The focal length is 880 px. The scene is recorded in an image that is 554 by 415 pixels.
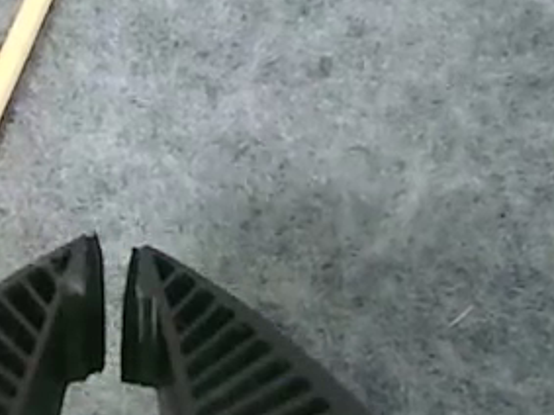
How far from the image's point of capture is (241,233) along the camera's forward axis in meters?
0.169

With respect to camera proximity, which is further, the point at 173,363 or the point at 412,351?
the point at 412,351

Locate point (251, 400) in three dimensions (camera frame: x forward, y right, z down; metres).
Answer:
(0.099, -0.003, 0.021)

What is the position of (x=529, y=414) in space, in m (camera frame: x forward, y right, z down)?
(0.162, 0.042, 0.035)

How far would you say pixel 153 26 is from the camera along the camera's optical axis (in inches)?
7.10

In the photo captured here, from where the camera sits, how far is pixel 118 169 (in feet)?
0.564

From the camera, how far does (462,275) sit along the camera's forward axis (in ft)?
0.550

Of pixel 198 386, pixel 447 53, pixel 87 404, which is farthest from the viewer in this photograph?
pixel 447 53

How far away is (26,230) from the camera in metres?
0.168

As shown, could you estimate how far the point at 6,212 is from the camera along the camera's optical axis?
0.169 meters

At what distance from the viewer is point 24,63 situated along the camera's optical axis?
6.91 inches

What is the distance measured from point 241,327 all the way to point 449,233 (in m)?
0.069

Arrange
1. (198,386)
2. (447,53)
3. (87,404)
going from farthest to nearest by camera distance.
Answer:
(447,53) > (87,404) > (198,386)

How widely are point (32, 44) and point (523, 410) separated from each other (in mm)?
115

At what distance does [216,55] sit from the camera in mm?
179

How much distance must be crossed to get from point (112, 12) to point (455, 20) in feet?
0.231

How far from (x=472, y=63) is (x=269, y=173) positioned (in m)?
0.046

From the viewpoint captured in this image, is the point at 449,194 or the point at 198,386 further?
the point at 449,194

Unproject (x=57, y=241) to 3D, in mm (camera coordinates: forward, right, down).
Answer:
(168, -42, 7)

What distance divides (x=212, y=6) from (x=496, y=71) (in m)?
0.058

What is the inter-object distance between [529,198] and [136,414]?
8.2 centimetres

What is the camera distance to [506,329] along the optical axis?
165mm

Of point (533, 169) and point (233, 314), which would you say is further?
point (533, 169)
